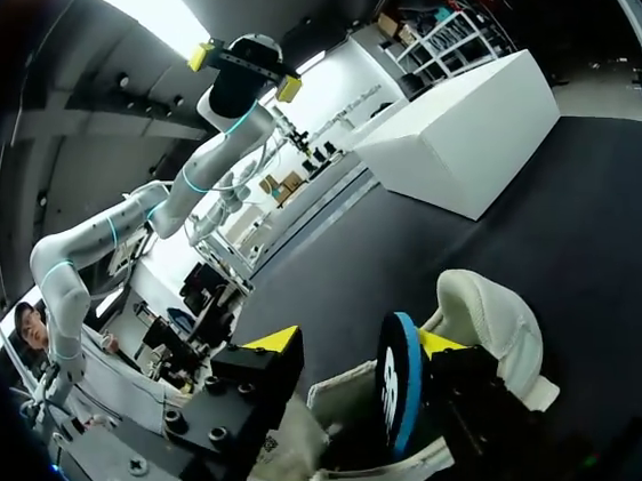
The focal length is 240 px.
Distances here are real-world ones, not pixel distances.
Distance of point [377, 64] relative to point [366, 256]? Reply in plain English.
Just about 496 centimetres.
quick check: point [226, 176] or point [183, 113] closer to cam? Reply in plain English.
It's point [226, 176].
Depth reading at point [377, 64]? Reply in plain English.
Roughly 377 centimetres from the viewpoint.
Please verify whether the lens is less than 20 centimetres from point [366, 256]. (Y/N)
N
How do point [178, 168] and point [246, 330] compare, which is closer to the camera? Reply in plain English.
The closer one is point [246, 330].
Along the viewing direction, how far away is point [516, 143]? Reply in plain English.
Its depth is about 23 centimetres.
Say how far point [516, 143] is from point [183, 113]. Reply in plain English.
Somewhere around 469 centimetres.
